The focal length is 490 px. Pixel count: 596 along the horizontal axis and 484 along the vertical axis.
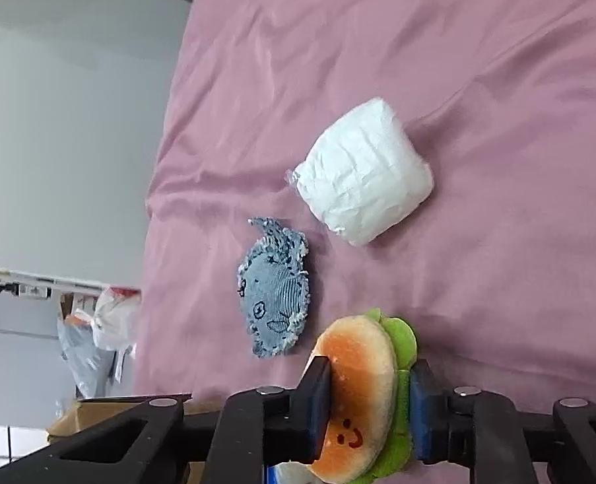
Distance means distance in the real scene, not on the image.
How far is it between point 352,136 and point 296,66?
121mm

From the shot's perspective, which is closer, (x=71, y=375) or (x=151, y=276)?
(x=151, y=276)

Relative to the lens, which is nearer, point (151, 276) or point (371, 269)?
point (371, 269)

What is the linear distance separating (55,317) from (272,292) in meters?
2.36

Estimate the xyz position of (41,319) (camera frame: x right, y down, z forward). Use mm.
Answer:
(-1285, 371, 2189)

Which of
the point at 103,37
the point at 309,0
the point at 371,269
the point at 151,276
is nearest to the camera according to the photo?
the point at 371,269

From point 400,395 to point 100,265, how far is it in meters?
1.29

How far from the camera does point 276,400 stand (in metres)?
0.10

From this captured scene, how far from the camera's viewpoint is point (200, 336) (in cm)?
31.9

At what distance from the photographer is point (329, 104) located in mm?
236

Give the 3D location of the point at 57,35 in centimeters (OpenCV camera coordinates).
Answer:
(-70.0, -57.5, 119.5)

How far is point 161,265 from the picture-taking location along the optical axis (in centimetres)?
39.5

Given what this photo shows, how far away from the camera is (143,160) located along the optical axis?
4.472 ft

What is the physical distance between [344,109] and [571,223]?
128mm

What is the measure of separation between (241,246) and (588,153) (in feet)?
0.64

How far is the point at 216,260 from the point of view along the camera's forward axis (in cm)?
30.7

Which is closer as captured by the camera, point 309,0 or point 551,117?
point 551,117

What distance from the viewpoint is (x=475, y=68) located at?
165 mm

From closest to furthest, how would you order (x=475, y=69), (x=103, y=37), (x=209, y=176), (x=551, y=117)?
(x=551, y=117) → (x=475, y=69) → (x=209, y=176) → (x=103, y=37)

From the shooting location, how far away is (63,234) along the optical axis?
1221mm

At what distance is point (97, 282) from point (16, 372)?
130.2cm

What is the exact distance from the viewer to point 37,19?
115.5 centimetres

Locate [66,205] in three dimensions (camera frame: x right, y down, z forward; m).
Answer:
(-0.630, -0.100, 1.228)
